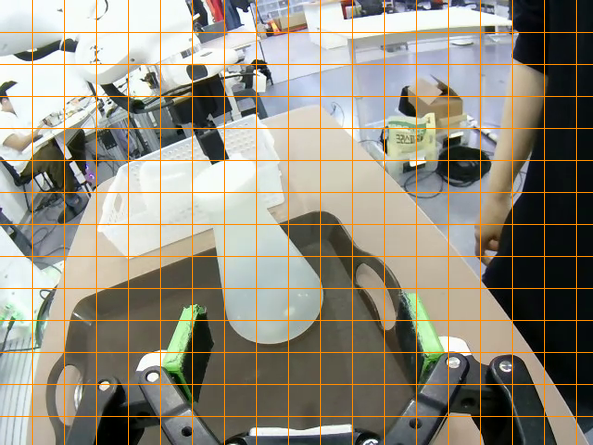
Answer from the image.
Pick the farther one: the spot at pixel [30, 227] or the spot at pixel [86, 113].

spot at pixel [30, 227]

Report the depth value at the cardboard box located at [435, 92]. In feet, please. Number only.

6.2

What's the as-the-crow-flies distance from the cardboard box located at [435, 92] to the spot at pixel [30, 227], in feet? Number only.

12.6

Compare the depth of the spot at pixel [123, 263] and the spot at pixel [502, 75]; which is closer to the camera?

spot at pixel [123, 263]

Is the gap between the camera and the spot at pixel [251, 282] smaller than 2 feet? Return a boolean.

True

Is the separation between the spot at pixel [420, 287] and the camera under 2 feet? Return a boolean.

True

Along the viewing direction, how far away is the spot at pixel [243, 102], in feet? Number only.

9.5

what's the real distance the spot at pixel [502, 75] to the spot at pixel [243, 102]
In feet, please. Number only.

9.2

